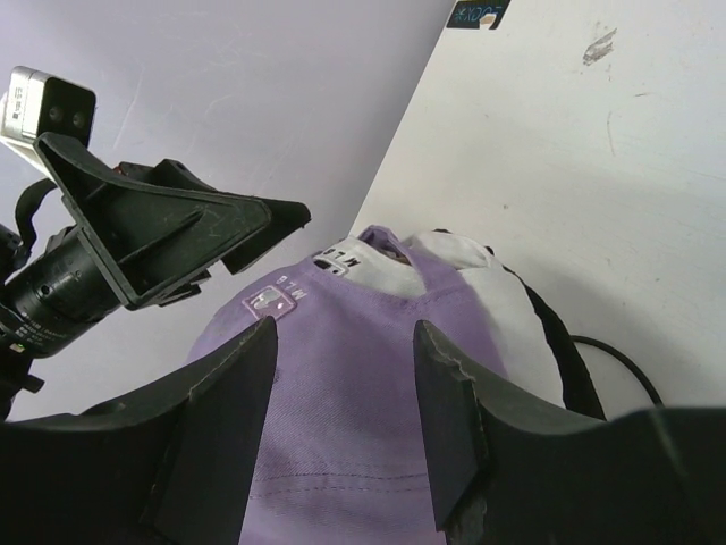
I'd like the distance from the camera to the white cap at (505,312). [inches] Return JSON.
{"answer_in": 7}
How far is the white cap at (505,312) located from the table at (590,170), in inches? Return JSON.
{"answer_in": 9}
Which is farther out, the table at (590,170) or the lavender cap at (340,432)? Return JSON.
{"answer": "table"}
